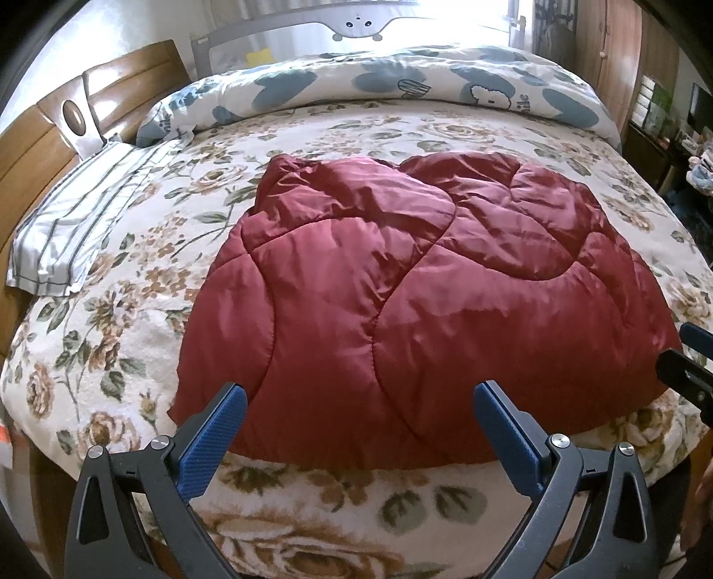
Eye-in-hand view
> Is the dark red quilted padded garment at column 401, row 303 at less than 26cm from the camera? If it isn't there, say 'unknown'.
yes
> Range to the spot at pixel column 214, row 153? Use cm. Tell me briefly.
Estimated at 57.2cm.
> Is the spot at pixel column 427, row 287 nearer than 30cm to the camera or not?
yes
